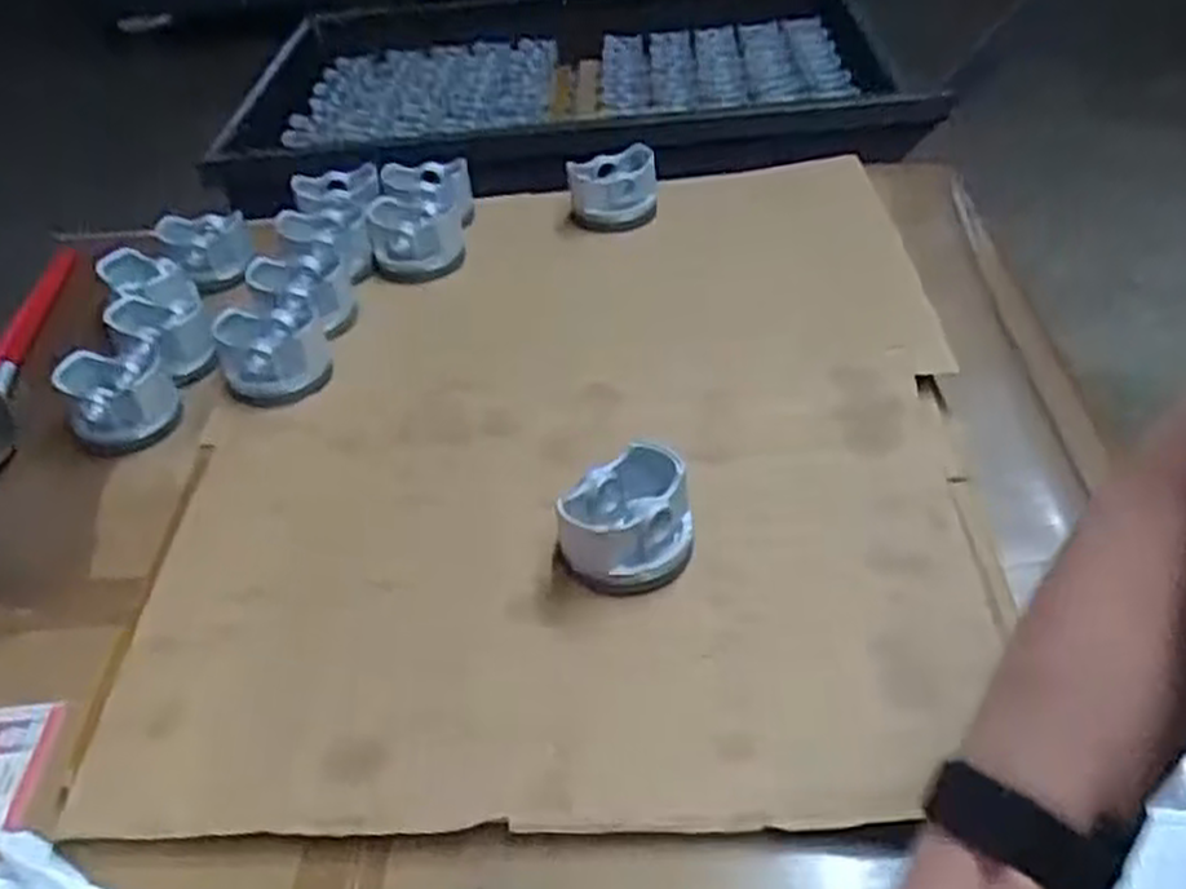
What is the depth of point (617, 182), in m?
0.924
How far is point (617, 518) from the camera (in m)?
0.579
